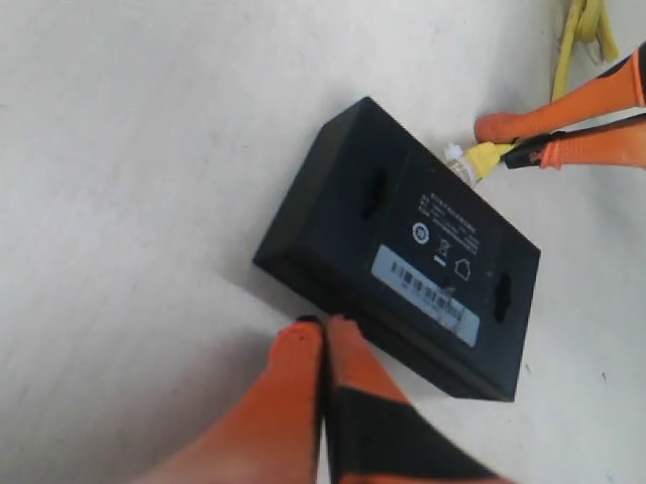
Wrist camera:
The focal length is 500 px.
Operator: Is the black network box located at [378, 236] leftwards compared to the claw?
Robot: no
